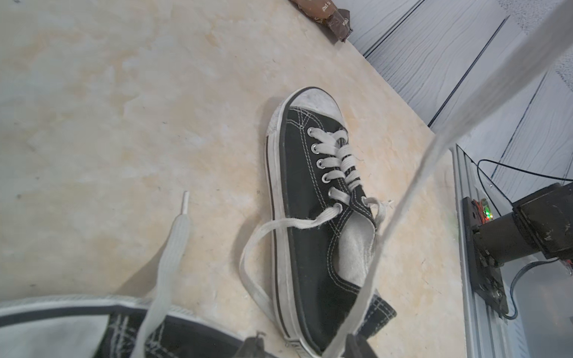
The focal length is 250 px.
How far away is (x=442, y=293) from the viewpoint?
11.11 inches

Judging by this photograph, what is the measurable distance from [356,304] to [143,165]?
165 mm

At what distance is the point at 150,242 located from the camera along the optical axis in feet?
0.502

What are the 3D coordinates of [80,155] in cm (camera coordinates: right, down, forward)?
(-12.4, -1.2, 15.9)

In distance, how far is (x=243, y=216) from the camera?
19.6 centimetres

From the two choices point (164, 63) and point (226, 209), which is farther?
point (164, 63)

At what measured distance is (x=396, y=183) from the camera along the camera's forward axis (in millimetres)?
353

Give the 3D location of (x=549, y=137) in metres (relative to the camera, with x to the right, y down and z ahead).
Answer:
(0.578, -0.086, 0.534)

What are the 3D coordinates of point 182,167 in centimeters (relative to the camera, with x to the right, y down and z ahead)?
(-7.6, -0.6, 19.0)

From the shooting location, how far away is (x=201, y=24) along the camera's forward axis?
294 millimetres

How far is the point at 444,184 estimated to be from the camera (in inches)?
17.65

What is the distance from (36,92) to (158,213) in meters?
0.100

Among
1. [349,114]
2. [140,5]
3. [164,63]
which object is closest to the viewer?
[164,63]

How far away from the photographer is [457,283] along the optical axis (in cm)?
31.0

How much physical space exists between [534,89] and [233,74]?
61.3 cm

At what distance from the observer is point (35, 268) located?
12.2 cm

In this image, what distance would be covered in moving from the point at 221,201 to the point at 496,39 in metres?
0.619

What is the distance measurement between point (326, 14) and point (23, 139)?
46.6 cm

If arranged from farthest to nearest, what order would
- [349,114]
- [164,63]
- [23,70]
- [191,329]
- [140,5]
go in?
[349,114] > [140,5] > [164,63] > [23,70] > [191,329]

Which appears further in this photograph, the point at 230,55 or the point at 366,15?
the point at 366,15

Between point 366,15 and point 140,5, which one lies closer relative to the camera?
point 140,5

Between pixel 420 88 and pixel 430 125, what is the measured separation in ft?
0.294

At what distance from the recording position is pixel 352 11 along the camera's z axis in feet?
1.889
